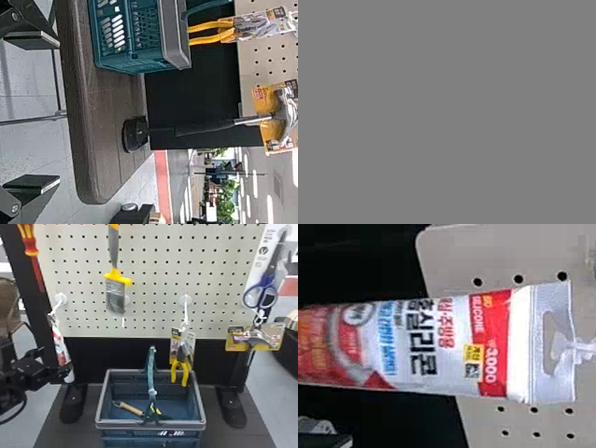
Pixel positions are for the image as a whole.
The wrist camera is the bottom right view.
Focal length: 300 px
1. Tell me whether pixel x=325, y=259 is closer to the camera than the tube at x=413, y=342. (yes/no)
no
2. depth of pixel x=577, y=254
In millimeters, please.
177 mm
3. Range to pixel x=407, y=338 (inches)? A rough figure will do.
5 in
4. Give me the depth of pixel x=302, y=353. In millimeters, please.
153 mm
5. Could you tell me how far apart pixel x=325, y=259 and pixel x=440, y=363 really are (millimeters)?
212 mm
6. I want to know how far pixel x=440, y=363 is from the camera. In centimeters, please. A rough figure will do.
13 cm
